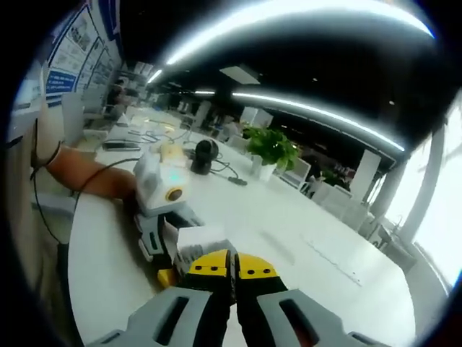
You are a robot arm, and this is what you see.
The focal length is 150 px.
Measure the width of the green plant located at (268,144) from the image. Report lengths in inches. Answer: 8.1 inches
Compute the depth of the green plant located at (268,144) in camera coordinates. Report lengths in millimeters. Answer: 816 millimeters, roughly.
